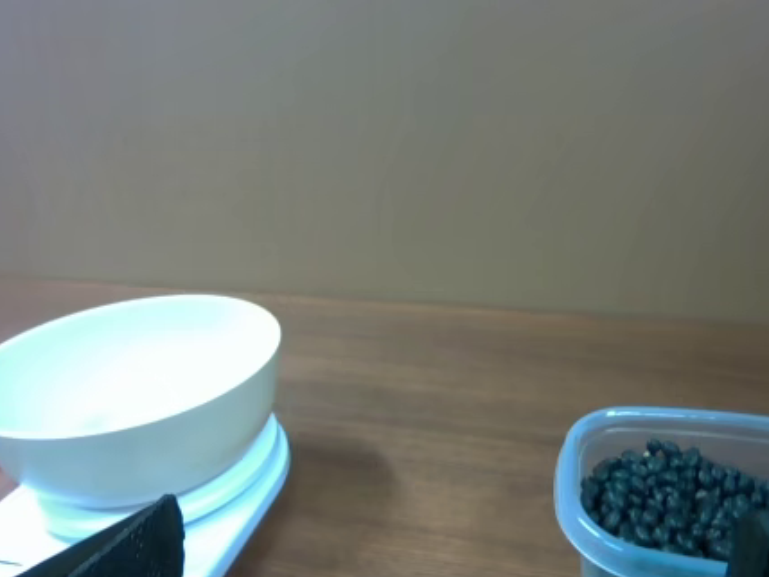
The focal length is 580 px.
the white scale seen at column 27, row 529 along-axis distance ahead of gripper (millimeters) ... 168
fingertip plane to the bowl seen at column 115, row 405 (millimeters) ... 256
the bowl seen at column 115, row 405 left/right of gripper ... left
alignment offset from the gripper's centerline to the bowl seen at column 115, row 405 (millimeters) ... left by 237, down by 141
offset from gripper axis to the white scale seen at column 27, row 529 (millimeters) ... left by 242, down by 164
